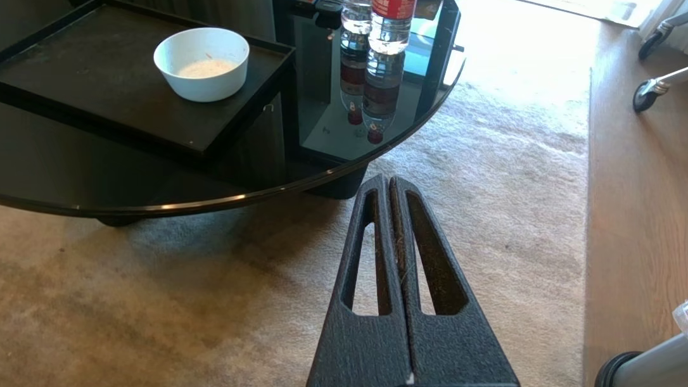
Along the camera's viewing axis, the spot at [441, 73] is 24.8 in out.
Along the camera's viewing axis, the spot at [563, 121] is 50.3 in out.
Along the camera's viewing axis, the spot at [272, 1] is 29.5 in out.
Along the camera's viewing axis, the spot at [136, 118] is 20.4 in out.
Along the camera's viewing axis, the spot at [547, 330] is 32.7 in out.
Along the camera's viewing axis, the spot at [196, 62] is 23.4 in out.
